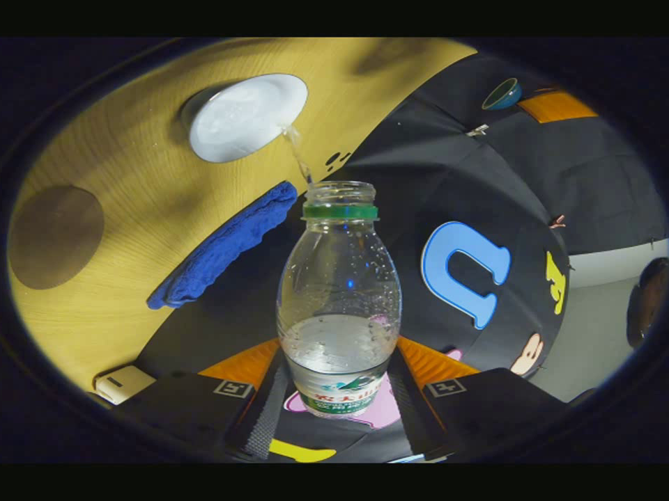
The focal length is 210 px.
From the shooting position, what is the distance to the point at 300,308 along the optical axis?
0.310 feet

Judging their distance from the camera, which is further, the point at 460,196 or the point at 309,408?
the point at 460,196

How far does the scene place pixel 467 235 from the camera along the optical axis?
0.530 meters

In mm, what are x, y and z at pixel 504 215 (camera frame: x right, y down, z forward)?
(606, -163, 543)

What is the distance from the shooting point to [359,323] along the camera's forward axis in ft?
0.297

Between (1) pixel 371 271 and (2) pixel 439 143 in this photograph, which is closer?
(1) pixel 371 271

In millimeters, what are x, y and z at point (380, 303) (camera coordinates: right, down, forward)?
(21, 28, 93)

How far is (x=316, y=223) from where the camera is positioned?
0.098m

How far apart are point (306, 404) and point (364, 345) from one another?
8.3cm

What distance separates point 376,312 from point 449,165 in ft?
2.221

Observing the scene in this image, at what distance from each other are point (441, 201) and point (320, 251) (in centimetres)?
61.8

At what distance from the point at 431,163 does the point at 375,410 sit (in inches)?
30.97

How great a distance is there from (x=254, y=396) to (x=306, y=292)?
0.202 feet

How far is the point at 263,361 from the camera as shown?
3.82 inches

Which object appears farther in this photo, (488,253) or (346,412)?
(488,253)

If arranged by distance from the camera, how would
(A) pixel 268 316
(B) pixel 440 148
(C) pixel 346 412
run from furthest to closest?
(B) pixel 440 148 > (A) pixel 268 316 > (C) pixel 346 412

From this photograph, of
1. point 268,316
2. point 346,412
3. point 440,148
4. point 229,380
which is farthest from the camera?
point 440,148

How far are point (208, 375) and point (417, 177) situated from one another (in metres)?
0.685

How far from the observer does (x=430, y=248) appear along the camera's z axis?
20.98 inches

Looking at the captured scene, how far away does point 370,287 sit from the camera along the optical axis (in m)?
0.092

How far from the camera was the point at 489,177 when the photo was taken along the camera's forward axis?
20.57 inches

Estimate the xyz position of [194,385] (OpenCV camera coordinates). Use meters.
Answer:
(-0.061, 0.063, 0.053)

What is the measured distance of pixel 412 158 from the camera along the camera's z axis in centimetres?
57.1
